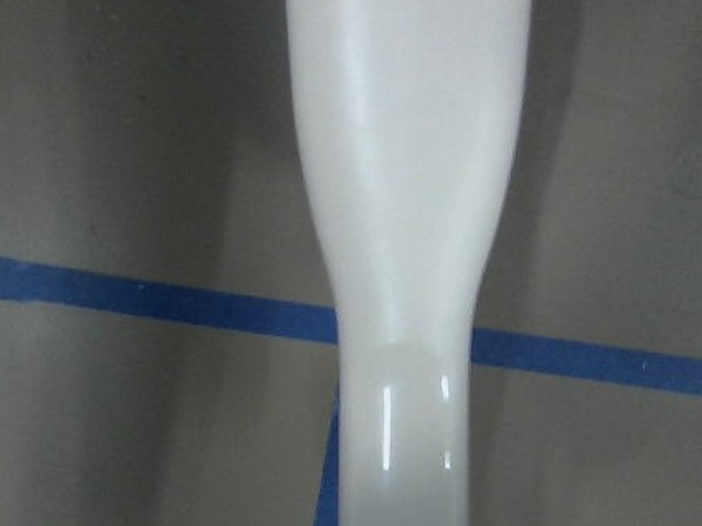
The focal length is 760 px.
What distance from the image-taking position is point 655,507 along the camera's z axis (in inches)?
8.13

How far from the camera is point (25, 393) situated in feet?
0.644

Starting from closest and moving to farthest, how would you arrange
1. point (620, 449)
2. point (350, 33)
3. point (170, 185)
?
point (350, 33) → point (170, 185) → point (620, 449)

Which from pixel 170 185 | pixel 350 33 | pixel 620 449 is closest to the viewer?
pixel 350 33

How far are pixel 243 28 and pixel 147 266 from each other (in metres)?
0.060

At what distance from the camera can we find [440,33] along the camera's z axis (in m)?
0.114

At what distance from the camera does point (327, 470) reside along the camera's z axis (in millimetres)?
202

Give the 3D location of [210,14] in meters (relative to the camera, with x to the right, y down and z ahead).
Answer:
(-0.031, -0.054, 0.168)

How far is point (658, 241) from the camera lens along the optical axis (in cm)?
18.4

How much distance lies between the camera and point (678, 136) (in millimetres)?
176

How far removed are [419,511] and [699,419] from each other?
10.4 centimetres

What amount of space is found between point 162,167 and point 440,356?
0.285ft

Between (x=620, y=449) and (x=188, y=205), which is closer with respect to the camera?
(x=188, y=205)

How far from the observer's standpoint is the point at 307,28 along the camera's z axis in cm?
11.9

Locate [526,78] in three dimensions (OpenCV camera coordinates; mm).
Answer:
(39, -41, 173)

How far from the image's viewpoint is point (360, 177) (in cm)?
12.0

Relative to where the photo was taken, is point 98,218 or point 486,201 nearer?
point 486,201

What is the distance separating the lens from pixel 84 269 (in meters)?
0.186

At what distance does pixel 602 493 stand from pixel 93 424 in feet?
0.454

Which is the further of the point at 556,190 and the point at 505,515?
the point at 505,515

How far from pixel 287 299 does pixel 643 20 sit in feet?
0.332

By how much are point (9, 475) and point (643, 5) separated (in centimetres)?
19.7

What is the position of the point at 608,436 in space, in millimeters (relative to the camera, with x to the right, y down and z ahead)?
(68, 46, 200)
